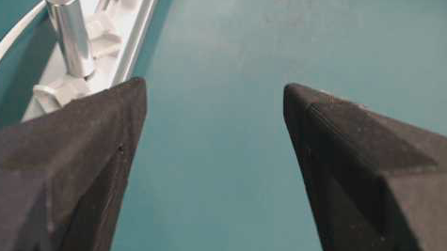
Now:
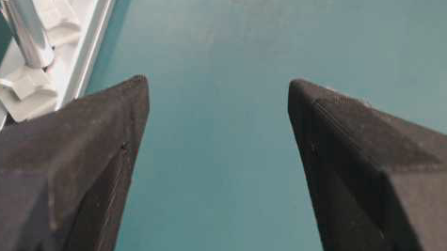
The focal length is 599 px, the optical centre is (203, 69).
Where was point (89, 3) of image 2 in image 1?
[129, 17]
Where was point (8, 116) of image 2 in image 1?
hidden
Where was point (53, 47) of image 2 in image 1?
[94, 57]
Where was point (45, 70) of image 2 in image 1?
[86, 79]
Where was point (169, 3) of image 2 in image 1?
[204, 20]
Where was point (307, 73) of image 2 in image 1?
[337, 91]
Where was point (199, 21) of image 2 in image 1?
[233, 38]
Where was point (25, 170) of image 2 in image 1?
on the gripper
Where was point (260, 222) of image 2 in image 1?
[291, 234]
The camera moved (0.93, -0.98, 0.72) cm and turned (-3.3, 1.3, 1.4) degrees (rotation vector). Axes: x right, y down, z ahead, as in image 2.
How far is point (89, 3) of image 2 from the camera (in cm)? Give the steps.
Match in image 1: (129, 17)
Lens distortion: small
With the camera's turn undone = (129, 17) rotated by (3.3, -1.3, -1.4) degrees = (113, -16)
Parallax in x = 113 - 89 = 24 px
Pixels from centre = 113 - 203 = -90 px
Depth = (focal length * move right - pixels from centre * move ahead) / parallax = (599 * 0.93 - (-90) * 0.72) / 24 = (557.07 - (-64.8)) / 24 = 621.87 / 24 = 25.9 cm
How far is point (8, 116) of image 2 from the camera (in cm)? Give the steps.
Match in image 1: hidden, so can't triangulate
Depth: about 23.7 cm
